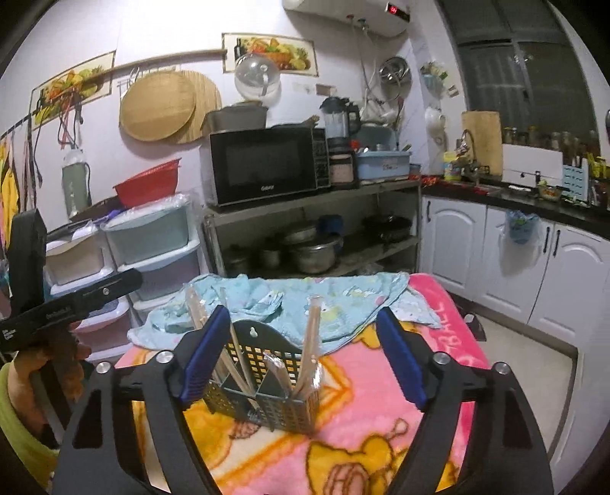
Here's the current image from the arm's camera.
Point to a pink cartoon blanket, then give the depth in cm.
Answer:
(381, 430), 24.4 centimetres
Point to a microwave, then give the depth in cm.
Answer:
(266, 163), 78.5 centimetres
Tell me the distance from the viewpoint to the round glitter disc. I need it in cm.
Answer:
no round glitter disc in this image
